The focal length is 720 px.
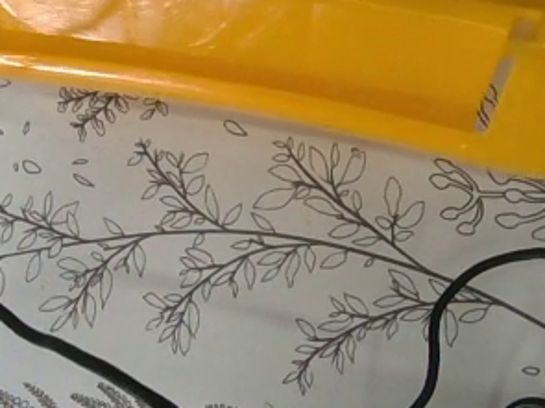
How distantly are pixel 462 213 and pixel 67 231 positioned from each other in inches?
3.41

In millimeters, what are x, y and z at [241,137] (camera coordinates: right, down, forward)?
(-7, -15, 158)

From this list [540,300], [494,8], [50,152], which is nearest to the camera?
[494,8]

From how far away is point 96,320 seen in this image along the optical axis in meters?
0.161

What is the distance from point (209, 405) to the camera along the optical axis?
15.5 centimetres

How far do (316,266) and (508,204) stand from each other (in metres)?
0.040

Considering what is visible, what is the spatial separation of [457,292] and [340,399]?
0.105 feet

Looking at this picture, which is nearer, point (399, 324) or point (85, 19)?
point (85, 19)

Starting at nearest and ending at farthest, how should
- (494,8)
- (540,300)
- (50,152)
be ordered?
(494,8) < (540,300) < (50,152)

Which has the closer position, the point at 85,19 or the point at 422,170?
the point at 85,19

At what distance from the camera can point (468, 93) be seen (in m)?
0.116

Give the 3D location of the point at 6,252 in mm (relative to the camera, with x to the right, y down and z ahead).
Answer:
(-63, 12, 166)

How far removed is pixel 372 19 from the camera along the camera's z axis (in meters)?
0.113

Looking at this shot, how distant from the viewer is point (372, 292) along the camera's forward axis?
0.496 feet

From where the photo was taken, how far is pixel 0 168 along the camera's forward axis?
16.8cm

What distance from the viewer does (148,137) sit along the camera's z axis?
0.530 feet

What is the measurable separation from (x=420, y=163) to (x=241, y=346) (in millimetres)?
53

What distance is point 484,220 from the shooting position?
0.148 metres

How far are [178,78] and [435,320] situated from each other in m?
0.070

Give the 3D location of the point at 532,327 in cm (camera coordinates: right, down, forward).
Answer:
(4.9, 2.4, 14.5)

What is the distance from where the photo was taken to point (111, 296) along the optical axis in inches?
6.33

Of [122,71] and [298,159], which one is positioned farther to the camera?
[298,159]
